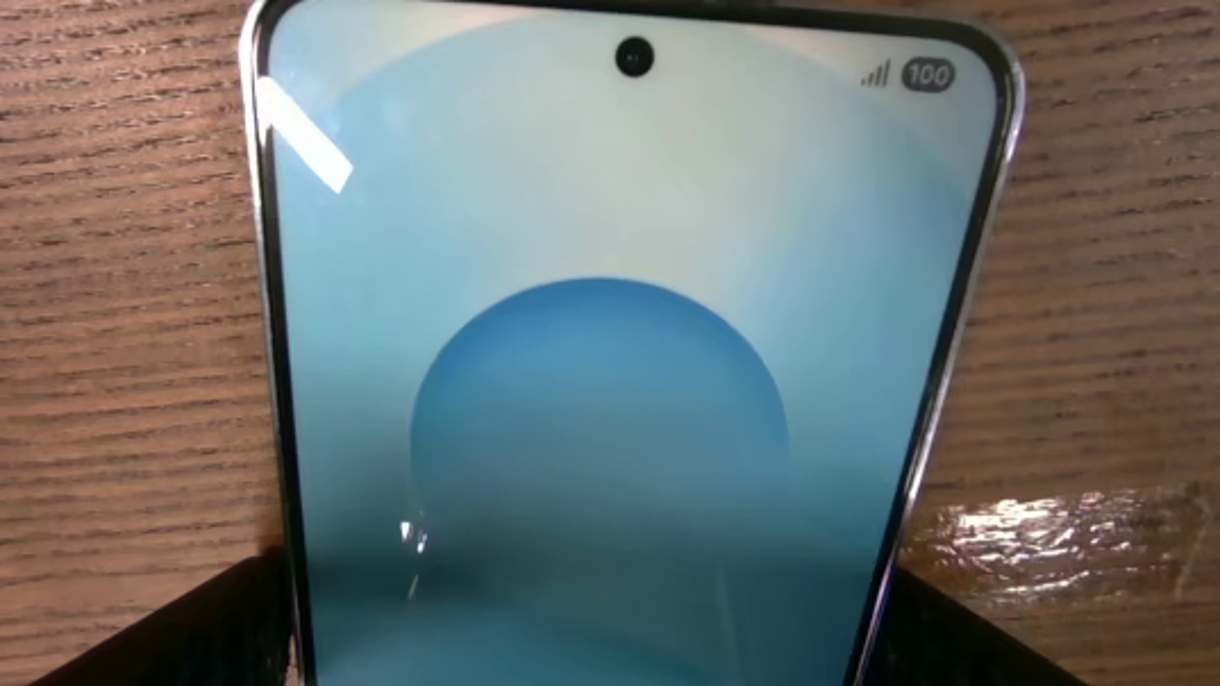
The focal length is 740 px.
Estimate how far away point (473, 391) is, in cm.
7.7
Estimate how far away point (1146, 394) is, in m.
0.086
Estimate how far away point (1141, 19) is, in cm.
7.2
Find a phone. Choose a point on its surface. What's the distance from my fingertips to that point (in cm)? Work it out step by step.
Where the fingertips would meet: at (575, 600), depth ≈ 9.5 cm
Phone: at (623, 196), depth ≈ 7.0 cm
Ahead = object depth − fingertip depth = 7.0 − 9.5 = -2.5 cm
Right of the fingertips ≈ 0.5 cm
Down from the fingertips ≈ -4.7 cm
Distance = √(ahead² + right² + down²) = √((-2.5)² + 0.5² + (-4.7)²) = 5.3 cm
